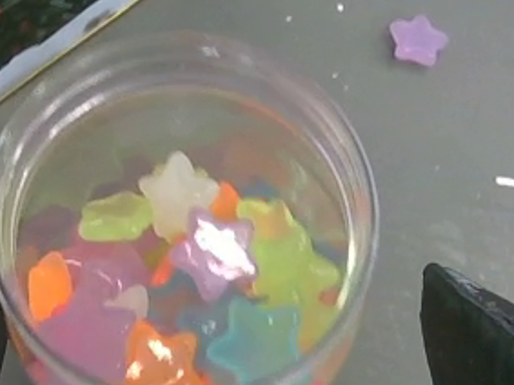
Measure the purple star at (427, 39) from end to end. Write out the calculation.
Physical size ≈ 2.1 cm
Endpoints: (394, 46), (446, 36)
Size in the image = sqrt((446 - 394)^2 + (46 - 36)^2) = 53 px
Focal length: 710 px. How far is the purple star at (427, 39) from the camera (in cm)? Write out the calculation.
Distance from the camera = focal length * physical size / size in the image = 710 * 2.1 / 53 = 28.1 cm
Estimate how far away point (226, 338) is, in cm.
15.2
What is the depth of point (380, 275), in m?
0.24
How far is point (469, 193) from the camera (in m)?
0.25
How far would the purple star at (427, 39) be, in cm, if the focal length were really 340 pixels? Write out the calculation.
Distance from the camera = focal length * physical size / size in the image = 340 * 2.1 / 53 = 13.5 cm
